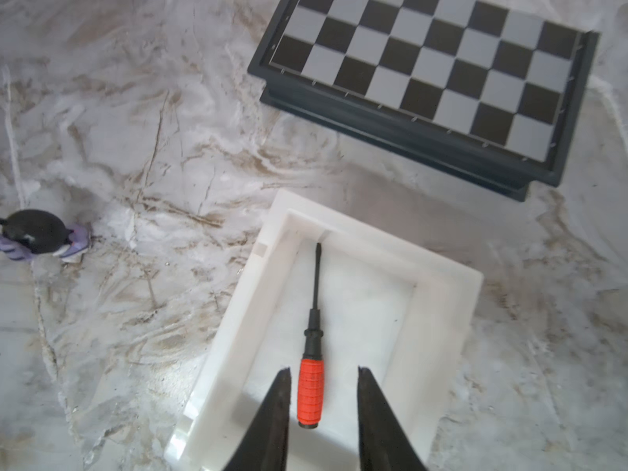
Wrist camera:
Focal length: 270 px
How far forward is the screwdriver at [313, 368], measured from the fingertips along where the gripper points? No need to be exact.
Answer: 0.07 metres
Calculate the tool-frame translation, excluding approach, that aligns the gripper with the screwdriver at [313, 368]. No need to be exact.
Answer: 0.01 metres left / 0.08 metres down
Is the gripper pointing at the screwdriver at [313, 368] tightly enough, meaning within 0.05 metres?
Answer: no
